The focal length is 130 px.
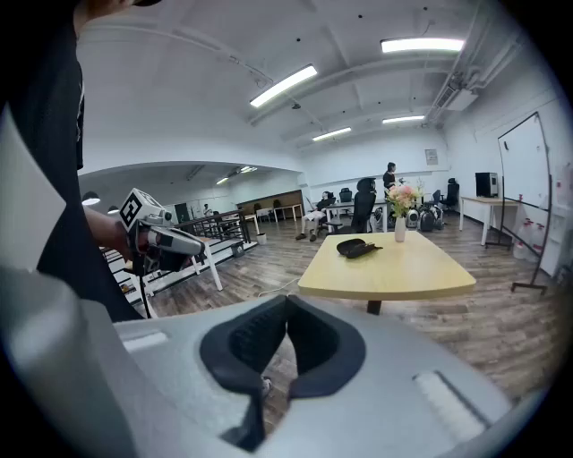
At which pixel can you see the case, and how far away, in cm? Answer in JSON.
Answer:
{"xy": [355, 249], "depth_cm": 58.7}

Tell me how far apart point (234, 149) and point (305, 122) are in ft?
9.10

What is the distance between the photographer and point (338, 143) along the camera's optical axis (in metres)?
4.80

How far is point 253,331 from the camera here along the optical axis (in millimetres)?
69

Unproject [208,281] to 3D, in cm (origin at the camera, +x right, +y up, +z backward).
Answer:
(-133.2, -90.6, -197.7)

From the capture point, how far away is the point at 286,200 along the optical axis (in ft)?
21.58

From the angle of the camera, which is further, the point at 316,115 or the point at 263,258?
the point at 316,115

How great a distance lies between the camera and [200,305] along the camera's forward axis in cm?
138.4

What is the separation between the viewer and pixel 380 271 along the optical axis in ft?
1.41

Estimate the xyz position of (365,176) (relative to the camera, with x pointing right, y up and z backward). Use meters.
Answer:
(2.980, 1.941, -4.580)

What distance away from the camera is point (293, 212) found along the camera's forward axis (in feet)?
21.56

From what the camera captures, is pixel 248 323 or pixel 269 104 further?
pixel 269 104

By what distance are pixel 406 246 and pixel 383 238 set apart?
0.574 ft

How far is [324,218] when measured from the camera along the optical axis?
3573mm

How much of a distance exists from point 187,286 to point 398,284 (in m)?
2.64

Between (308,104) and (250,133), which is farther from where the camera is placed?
(250,133)

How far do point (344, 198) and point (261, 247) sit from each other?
3.80 metres

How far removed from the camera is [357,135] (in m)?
4.32
